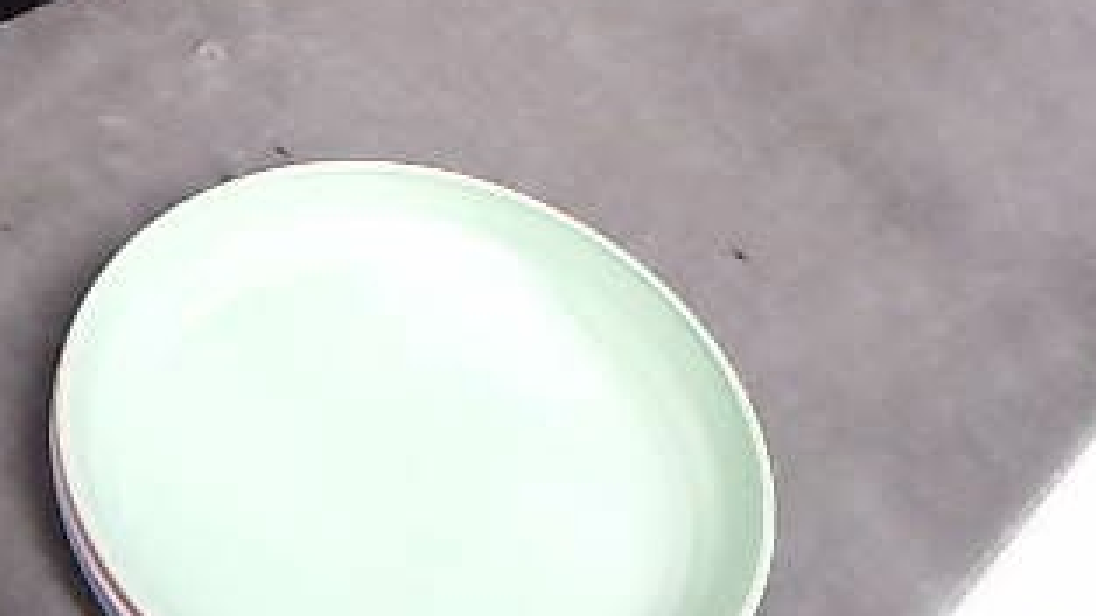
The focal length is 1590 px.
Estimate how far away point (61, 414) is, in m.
0.427
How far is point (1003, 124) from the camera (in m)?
0.645
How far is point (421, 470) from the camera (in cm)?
47.2
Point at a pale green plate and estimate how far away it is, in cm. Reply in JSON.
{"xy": [411, 456], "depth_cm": 47.4}
